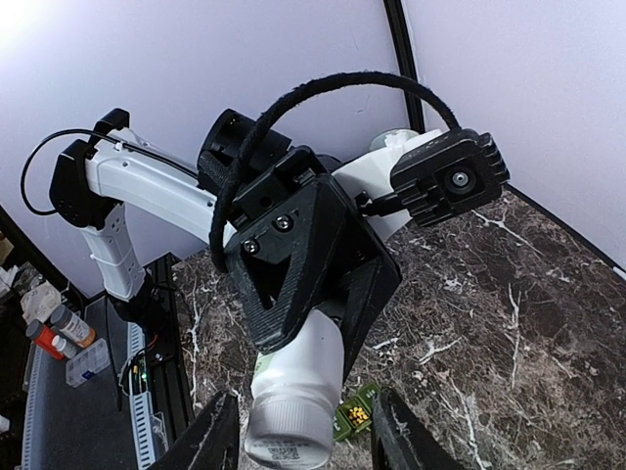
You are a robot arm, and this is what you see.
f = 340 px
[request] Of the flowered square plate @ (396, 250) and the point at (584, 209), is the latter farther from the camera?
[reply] Flowered square plate not found.
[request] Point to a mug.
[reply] Mug not visible.
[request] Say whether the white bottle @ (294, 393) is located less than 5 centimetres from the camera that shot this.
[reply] No.
